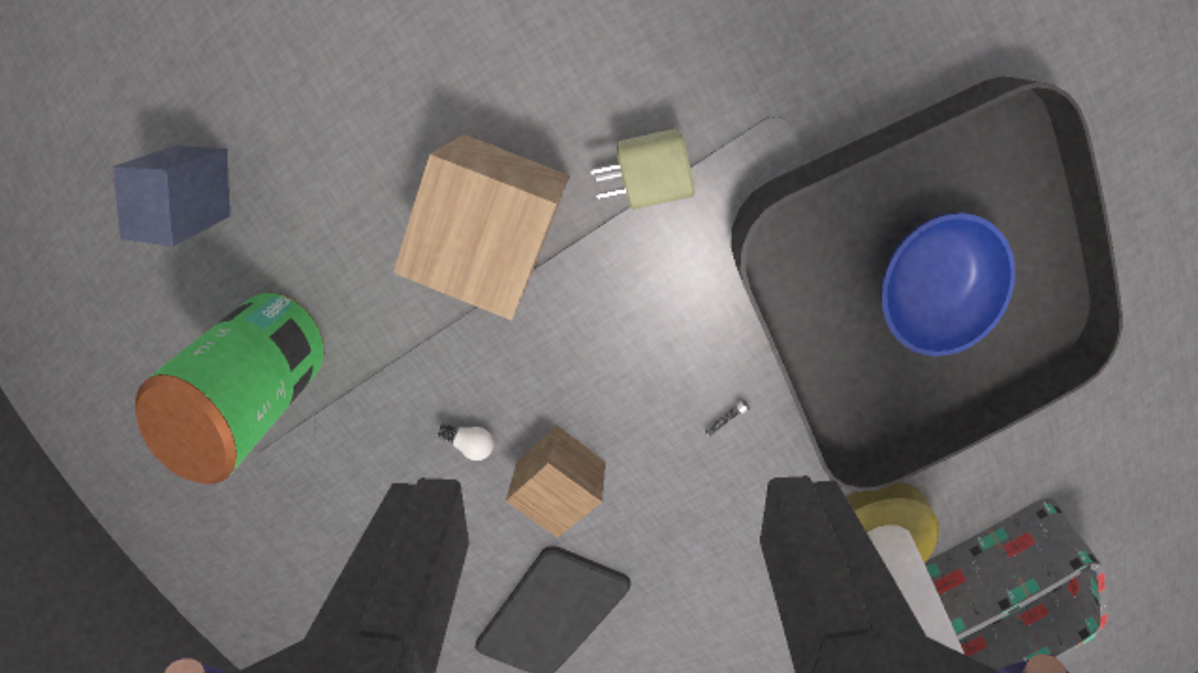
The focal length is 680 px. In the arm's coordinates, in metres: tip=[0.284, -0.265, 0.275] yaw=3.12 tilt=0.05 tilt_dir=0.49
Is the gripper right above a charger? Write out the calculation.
Charger: pixel (649, 170)
Spot straight below the gripper: (634, 168)
Error right in the image ≈ 0.008 m
Error up in the image ≈ -0.001 m
Image right, in the arm's axes = (cos(yaw), sin(yaw)) = (cos(3.12), sin(3.12)) = (-1.000, 0.022)
Image up, in the arm's axes = (-sin(yaw), cos(yaw)) = (-0.022, -1.000)
Move = error right × image right + error up × image up = 0.008 × (-1.000, 0.022) + (-0.001) × (-0.022, -1.000) = (-0.008, 0.001) m
New position = tip + move = (0.284, -0.265) + (-0.008, 0.001) = (0.276, -0.264) m
Distance to move = √((-0.008)² + 0.001²) = 0.008 m
Lined up (within 0.02 m)? 0.008 < 0.02, so yes
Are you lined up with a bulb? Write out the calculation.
Bulb: pixel (467, 440)
Spot straight below the gripper: (634, 168)
Error right in the image ≈ -0.100 m
Error up in the image ≈ -0.168 m
Image right, in the arm's axes = (cos(yaw), sin(yaw)) = (cos(3.12), sin(3.12)) = (-1.000, 0.022)
Image up, in the arm's axes = (-sin(yaw), cos(yaw)) = (-0.022, -1.000)
Move = error right × image right + error up × image up = -0.100 × (-1.000, 0.022) + (-0.168) × (-0.022, -1.000) = (0.104, 0.166) m
New position = tip + move = (0.284, -0.265) + (0.104, 0.166) = (0.388, -0.099) m
Distance to move = √(0.104² + 0.166²) = 0.196 m
Lined up (within 0.02 m)? 0.196 ≥ 0.02, so no
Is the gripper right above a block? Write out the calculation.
Block: pixel (480, 224)
Spot straight below the gripper: (634, 168)
Error right in the image ≈ -0.070 m
Error up in the image ≈ -0.021 m
Image right, in the arm's axes = (cos(yaw), sin(yaw)) = (cos(3.12), sin(3.12)) = (-1.000, 0.022)
Image up, in the arm's axes = (-sin(yaw), cos(yaw)) = (-0.022, -1.000)
Move = error right × image right + error up × image up = -0.070 × (-1.000, 0.022) + (-0.021) × (-0.022, -1.000) = (0.070, 0.019) m
New position = tip + move = (0.284, -0.265) + (0.070, 0.019) = (0.354, -0.246) m
Distance to move = √(0.070² + 0.019²) = 0.073 m
Lined up (within 0.02 m)? 0.073 ≥ 0.02, so no
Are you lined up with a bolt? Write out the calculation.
Bolt: pixel (728, 416)
Spot straight below the gripper: (634, 168)
Error right in the image ≈ 0.057 m
Error up in the image ≈ -0.155 m
Image right, in the arm's axes = (cos(yaw), sin(yaw)) = (cos(3.12), sin(3.12)) = (-1.000, 0.022)
Image up, in the arm's axes = (-sin(yaw), cos(yaw)) = (-0.022, -1.000)
Move = error right × image right + error up × image up = 0.057 × (-1.000, 0.022) + (-0.155) × (-0.022, -1.000) = (-0.054, 0.156) m
New position = tip + move = (0.284, -0.265) + (-0.054, 0.156) = (0.230, -0.109) m
Distance to move = √((-0.054)² + 0.156²) = 0.165 m
Lined up (within 0.02 m)? 0.165 ≥ 0.02, so no
